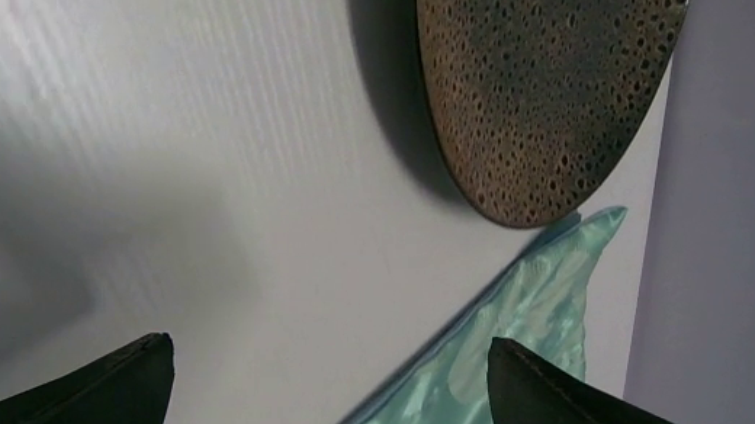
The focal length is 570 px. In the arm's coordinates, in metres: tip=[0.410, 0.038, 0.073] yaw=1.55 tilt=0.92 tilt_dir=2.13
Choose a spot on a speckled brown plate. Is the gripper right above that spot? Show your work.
Speckled brown plate: pixel (551, 28)
Spot straight below the gripper: (203, 286)
Offset right in the picture ~ 0.184 m
Offset up in the picture ~ 0.075 m
Picture right, in the arm's axes = (cos(yaw), sin(yaw)) = (cos(1.55), sin(1.55)) = (0.021, 1.000)
Picture up, in the arm's axes = (-sin(yaw), cos(yaw)) = (-1.000, 0.021)
Move = offset right * picture right + offset up * picture up = 0.184 * (0.021, 1.000) + 0.075 * (-1.000, 0.021) = (-0.071, 0.186) m
Goal = tip + move = (0.410, 0.038) + (-0.071, 0.186) = (0.339, 0.224) m
Length of the move = sqrt((-0.071)**2 + 0.186**2) = 0.199 m
Lined up (within 0.02 m)? 0.199 >= 0.02, so no
